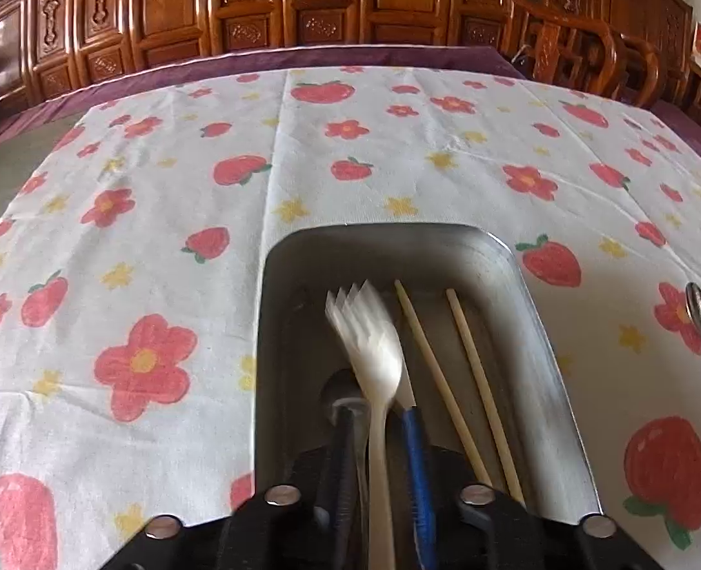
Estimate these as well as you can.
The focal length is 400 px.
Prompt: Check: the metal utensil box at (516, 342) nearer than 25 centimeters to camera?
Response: Yes

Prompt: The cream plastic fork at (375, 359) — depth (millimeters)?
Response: About 180 millimeters

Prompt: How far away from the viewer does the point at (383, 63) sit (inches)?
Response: About 33.9 inches

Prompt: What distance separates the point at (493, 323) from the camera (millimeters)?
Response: About 212 millimeters

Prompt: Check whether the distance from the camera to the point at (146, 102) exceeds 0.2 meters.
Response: Yes

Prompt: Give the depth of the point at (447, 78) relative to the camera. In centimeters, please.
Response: About 51.4 centimeters

